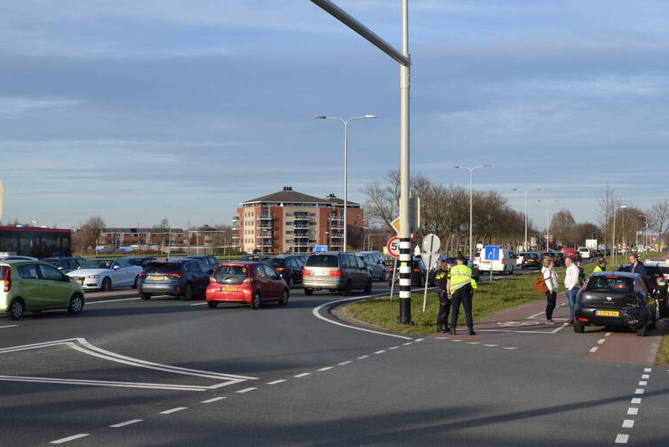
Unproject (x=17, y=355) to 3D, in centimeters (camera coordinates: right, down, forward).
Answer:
(-538, 224, 1502)

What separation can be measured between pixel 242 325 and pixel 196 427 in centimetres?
1277

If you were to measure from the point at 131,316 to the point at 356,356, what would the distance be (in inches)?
426

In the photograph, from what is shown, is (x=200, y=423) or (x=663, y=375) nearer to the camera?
(x=200, y=423)

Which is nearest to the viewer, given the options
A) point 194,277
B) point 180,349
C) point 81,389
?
point 81,389

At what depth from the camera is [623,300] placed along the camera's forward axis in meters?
20.5

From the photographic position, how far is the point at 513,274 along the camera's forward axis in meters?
69.6

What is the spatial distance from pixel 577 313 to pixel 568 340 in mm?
1690

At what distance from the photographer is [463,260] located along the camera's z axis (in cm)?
2120

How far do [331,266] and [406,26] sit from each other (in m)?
16.7

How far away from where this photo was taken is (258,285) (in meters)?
27.9

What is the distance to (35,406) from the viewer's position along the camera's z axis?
1014 cm

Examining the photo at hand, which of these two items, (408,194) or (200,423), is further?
(408,194)

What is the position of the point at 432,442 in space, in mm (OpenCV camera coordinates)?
(929, 2075, 8253)

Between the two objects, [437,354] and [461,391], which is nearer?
[461,391]

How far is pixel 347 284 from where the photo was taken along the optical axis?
120ft

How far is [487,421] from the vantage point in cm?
933

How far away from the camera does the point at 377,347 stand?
17112 mm

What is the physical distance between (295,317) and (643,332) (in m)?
9.33

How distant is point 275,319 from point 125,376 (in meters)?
11.2

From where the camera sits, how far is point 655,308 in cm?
2234

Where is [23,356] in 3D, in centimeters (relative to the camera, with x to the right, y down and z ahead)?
(-522, 224, 1480)

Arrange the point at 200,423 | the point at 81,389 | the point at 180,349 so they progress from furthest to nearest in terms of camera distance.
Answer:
the point at 180,349 → the point at 81,389 → the point at 200,423
